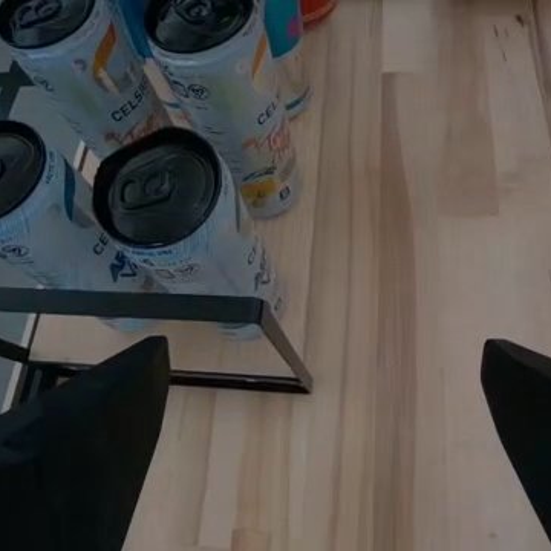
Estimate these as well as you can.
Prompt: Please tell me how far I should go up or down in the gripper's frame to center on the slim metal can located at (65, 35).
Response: 8.6 cm up

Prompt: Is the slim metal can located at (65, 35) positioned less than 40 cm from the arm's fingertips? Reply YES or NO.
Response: YES

